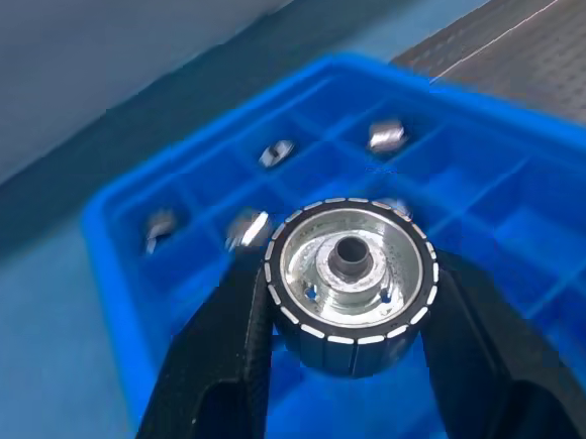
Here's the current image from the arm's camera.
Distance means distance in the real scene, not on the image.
Let me check the distance from the point at x=266, y=223 to the point at x=128, y=250.
3.5 in.
What's the distance to the point at x=86, y=315 from the camera position?
11.3 in.
I'd like the distance from the camera to the point at x=406, y=271.
3.4 in.
The point at x=267, y=275 is how far from the camera?
3.4 in.
what is distance of the point at x=276, y=212 to the camera
10.7 in.
What's the length of the vector from the point at x=394, y=165 to the point at x=276, y=212?
3.3 in.
Give the 3D distance separating the point at x=267, y=275 and the point at x=406, y=271.
1.2 in.
